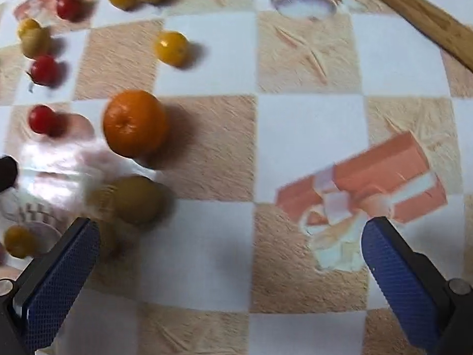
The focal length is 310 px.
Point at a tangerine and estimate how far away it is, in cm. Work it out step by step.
Position in the image: (135, 123)
Endpoints: (117, 93), (152, 155)
Size in pixels = sqrt((152 - 117)^2 + (155 - 93)^2) = 71 px
True size: about 3.9 cm
Distance from the camera = focal length * true size / size in pixels = 310 * 3.9 / 71 = 17.0 cm
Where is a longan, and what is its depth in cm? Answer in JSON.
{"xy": [139, 199], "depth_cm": 15.9}
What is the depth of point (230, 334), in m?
0.15
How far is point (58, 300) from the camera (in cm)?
7.2
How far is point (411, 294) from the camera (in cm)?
6.8
